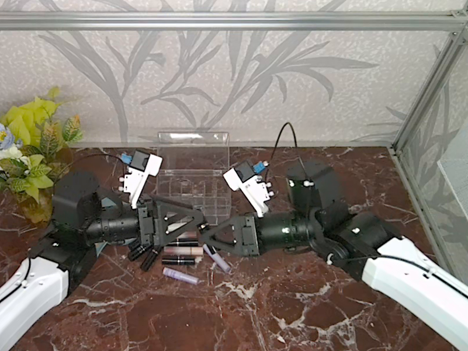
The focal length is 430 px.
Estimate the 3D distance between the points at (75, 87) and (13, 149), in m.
0.305
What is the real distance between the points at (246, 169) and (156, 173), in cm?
14.1
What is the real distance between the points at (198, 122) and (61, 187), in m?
0.674
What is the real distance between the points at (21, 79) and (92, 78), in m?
0.179
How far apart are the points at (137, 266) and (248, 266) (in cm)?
25.6
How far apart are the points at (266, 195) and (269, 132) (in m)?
0.614
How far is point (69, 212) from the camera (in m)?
0.596
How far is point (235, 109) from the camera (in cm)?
119.0
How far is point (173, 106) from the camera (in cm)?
117.6
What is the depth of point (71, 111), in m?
1.190
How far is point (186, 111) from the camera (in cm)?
119.1
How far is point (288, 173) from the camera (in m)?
0.612
